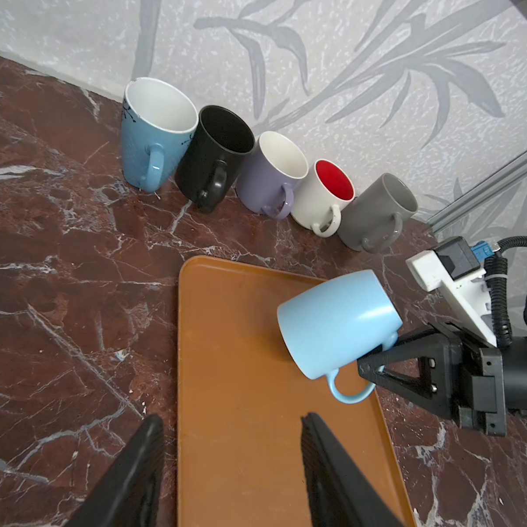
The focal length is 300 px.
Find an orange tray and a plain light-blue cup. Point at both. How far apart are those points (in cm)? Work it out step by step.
Orange tray: pixel (247, 396), depth ~ 31.7 cm
Plain light-blue cup: pixel (341, 319), depth ~ 28.4 cm
Difference across the image ~ 12.1 cm
Depth difference = 31.7 - 28.4 = 3.3 cm
Total distance = sqrt(difference across the image**2 + depth difference**2) = sqrt(12.1**2 + 3.3**2) = 12.5 cm
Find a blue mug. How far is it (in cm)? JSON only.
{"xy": [153, 161], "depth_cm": 30.5}
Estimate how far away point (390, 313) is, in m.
0.280
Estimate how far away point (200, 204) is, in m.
0.392
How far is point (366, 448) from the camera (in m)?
0.354
